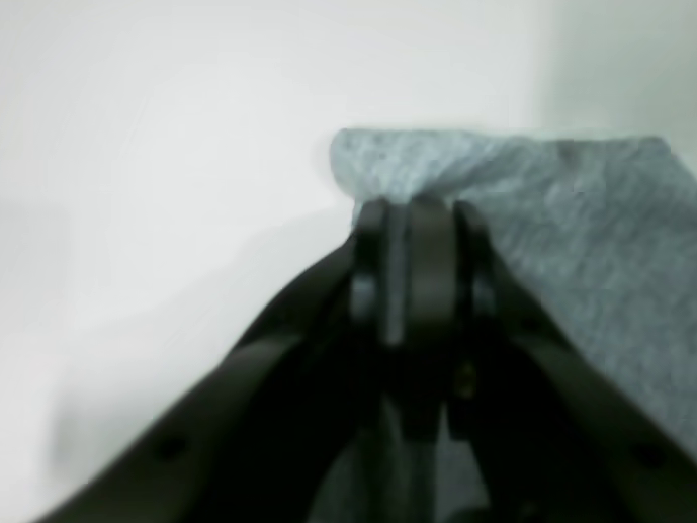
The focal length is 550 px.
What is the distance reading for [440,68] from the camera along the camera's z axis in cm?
13.0

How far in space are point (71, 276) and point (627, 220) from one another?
127 millimetres

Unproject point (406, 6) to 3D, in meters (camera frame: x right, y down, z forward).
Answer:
(0.014, -0.061, 0.131)

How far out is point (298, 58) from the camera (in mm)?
130

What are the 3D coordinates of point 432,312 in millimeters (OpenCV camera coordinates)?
(15, 9, 93)

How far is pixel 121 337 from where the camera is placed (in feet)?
0.41

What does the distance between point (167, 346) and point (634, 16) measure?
5.43 inches

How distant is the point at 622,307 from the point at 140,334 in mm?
112

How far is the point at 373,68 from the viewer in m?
0.13

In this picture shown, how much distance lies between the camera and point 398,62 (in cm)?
13.0

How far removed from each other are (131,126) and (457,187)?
0.07m

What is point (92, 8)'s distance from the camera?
12.9 cm

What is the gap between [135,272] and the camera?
126mm

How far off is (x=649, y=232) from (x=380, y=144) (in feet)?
0.23

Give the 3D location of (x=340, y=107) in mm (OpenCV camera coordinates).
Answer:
(-1, -36, 129)

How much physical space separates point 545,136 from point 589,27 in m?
0.03

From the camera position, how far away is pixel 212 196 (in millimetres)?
127

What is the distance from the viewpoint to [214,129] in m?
0.13
